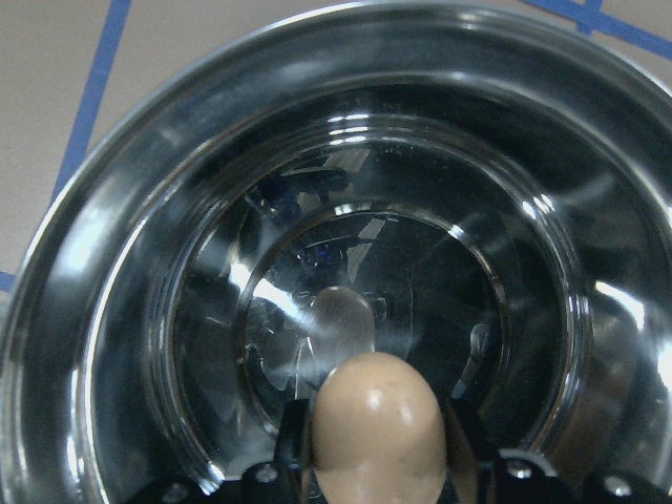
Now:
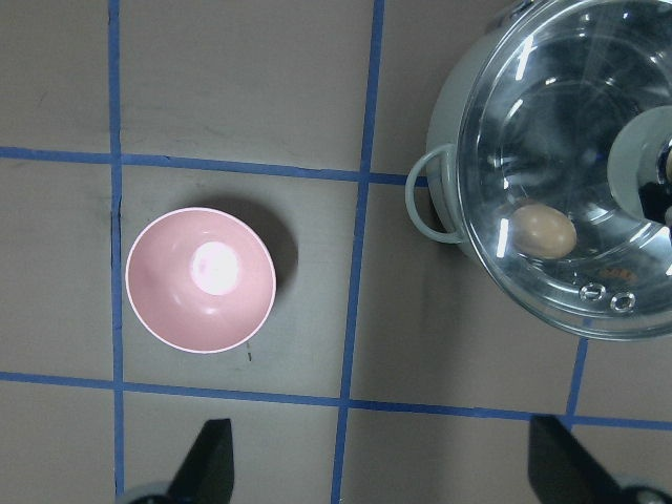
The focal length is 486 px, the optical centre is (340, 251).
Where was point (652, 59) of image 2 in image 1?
[528, 212]
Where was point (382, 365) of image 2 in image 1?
out of view
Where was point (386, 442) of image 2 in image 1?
out of view
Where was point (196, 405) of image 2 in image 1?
out of view
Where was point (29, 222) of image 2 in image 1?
out of view
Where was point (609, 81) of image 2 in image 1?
[453, 231]
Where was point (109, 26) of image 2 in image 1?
out of view
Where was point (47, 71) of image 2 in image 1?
out of view
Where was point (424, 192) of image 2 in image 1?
hidden
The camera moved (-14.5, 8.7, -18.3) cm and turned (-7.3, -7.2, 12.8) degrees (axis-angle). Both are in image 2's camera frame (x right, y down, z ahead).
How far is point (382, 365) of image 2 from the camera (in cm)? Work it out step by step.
In image 1: out of view, so can't triangulate
Depth by eye ~ 50.4 cm
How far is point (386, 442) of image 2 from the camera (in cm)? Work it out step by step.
In image 1: out of view, so can't triangulate
Depth by eye ~ 52.0 cm
